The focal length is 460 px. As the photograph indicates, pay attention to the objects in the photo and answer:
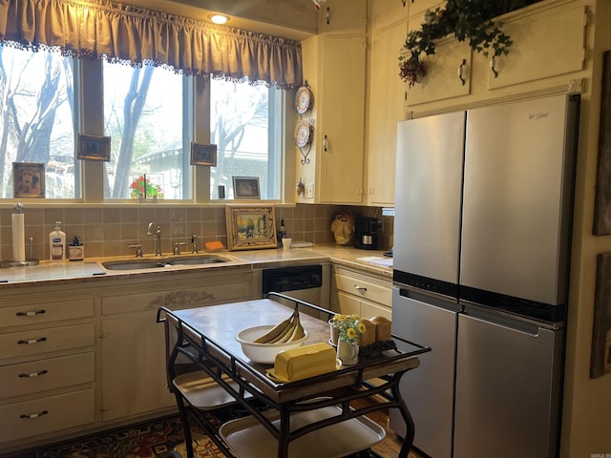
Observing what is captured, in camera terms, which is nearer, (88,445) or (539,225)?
(539,225)

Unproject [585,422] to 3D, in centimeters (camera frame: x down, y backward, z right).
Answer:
(80, -191, 115)

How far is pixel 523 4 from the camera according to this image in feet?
6.46

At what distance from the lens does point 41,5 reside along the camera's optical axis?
273 centimetres

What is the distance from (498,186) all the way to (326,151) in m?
1.71

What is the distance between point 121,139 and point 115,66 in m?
0.49

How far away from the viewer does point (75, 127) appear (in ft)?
9.93

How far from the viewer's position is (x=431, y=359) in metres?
2.34

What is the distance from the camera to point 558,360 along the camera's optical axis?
1837 mm

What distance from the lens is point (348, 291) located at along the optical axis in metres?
3.18

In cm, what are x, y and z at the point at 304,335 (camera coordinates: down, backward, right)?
(35, -151, 0)

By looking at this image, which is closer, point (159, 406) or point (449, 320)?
point (449, 320)

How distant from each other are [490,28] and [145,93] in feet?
7.52

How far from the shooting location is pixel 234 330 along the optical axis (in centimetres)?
167

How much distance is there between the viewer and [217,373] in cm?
164

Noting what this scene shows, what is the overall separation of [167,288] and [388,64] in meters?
2.11

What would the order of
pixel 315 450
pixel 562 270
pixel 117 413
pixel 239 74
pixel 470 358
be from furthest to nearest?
pixel 239 74 > pixel 117 413 > pixel 470 358 > pixel 562 270 > pixel 315 450

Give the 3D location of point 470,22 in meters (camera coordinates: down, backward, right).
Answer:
(-0.92, -2.06, 0.73)

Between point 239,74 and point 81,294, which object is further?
point 239,74

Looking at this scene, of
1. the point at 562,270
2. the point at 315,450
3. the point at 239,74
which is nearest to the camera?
the point at 315,450

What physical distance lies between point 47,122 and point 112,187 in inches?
21.9

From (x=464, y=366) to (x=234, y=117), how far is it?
2.47m

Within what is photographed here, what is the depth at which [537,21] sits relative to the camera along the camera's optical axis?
190 cm
